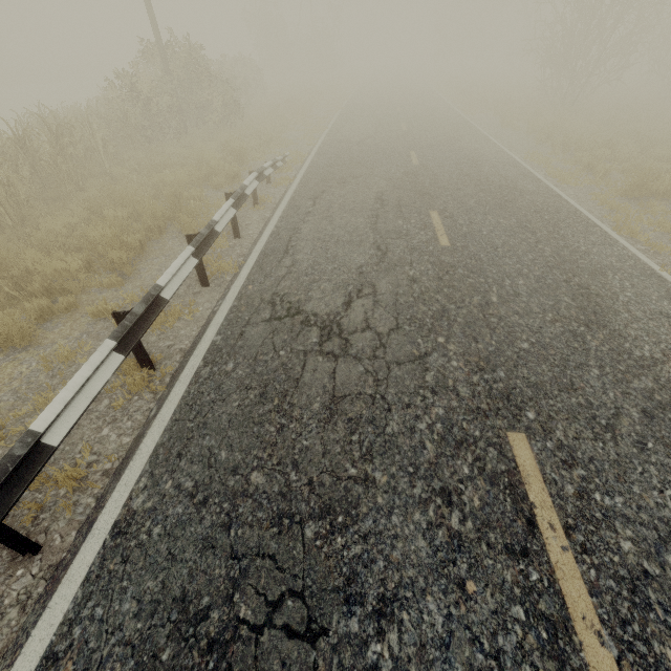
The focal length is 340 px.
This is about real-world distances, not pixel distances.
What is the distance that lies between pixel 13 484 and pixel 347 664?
2580mm

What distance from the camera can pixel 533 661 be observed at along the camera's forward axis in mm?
2072

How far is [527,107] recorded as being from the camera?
19.7 m

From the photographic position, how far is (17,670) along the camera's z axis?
2158 millimetres

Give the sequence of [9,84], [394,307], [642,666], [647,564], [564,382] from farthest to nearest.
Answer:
[9,84] → [394,307] → [564,382] → [647,564] → [642,666]

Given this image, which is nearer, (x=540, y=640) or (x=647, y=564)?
(x=540, y=640)

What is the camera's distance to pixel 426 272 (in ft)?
18.5

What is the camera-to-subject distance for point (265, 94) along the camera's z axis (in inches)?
1013

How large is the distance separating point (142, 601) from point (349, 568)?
1494mm

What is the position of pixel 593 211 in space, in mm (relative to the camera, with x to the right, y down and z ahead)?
(6421, -3087, 8336)

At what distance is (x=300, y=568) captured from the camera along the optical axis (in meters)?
2.48

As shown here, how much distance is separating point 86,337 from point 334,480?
14.1 feet

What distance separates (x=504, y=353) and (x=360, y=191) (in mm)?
6434

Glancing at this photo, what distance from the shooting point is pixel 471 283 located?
5.36 metres

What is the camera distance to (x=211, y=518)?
9.14 feet

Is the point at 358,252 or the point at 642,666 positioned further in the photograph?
the point at 358,252

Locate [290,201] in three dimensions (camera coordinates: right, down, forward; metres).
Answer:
(-1.15, -3.44, 8.62)

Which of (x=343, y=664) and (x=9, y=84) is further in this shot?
(x=9, y=84)

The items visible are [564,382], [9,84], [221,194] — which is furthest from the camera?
[9,84]

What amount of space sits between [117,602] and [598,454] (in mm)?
4134

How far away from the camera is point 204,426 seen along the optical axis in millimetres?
3498

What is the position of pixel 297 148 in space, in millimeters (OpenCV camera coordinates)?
(-1590, -7775, 13938)

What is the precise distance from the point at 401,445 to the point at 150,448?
2478 millimetres
